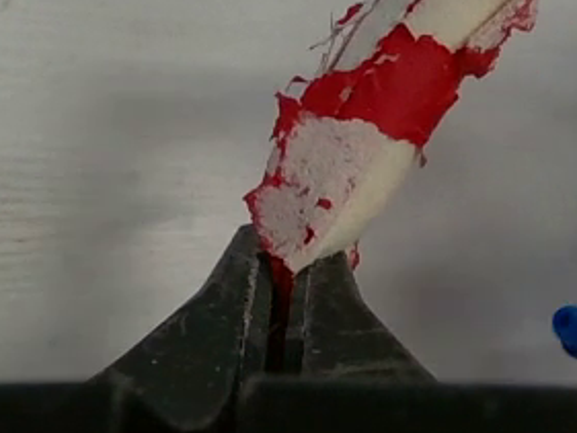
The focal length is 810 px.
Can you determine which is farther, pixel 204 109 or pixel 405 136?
pixel 204 109

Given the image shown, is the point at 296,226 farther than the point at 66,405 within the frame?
Yes

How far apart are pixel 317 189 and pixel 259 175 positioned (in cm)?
10.2

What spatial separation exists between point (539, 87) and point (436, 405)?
0.27 m

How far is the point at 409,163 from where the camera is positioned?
0.415 ft

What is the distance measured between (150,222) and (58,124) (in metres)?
0.03

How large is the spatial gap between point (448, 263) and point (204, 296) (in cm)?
15.3

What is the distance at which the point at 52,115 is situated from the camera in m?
0.20

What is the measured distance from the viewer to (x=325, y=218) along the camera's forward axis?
12.1cm

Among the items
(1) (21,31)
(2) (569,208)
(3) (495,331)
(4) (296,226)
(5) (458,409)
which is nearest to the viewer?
(5) (458,409)

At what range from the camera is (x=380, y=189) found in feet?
0.41

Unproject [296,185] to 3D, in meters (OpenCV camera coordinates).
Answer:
(0.001, -0.005, 0.124)

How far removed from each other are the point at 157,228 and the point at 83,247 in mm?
19

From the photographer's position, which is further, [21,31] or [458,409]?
[21,31]

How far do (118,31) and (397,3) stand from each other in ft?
0.34

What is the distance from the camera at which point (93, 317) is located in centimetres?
19.8

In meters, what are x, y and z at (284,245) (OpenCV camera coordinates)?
(0.000, 0.004, 0.122)

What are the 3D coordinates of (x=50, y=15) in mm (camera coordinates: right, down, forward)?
(-59, -50, 201)

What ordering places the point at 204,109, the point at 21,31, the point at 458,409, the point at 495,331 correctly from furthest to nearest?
the point at 495,331 → the point at 204,109 → the point at 21,31 → the point at 458,409

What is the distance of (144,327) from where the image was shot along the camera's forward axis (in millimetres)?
203

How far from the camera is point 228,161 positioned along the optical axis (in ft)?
0.72

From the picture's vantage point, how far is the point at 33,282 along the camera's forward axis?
19.2 centimetres

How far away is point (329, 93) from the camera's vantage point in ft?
0.41
